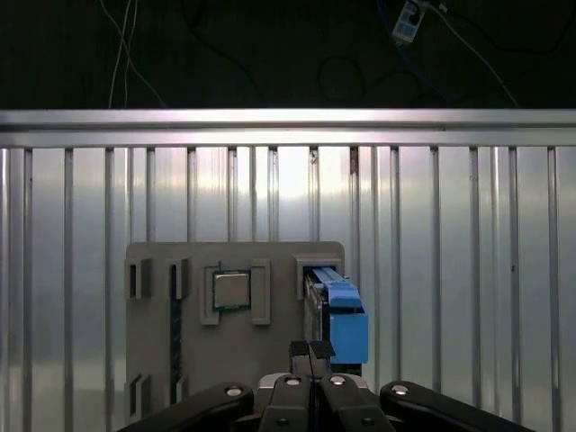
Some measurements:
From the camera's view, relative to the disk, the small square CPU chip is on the left.
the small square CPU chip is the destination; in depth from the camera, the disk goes farther
